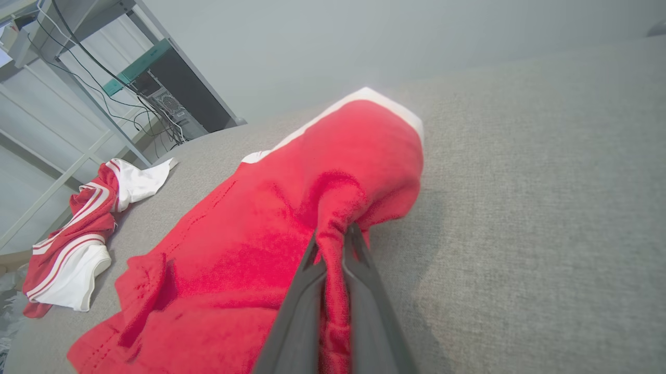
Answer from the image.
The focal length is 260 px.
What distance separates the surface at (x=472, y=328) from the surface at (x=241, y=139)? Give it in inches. ~13.8 in
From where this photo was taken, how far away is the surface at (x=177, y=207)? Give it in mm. ~304 mm
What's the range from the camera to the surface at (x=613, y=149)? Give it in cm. ~12.6 cm
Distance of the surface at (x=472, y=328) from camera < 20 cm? Yes
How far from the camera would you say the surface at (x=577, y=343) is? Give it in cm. ~8.9 cm
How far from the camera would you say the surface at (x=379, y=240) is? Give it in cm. ~15.2 cm
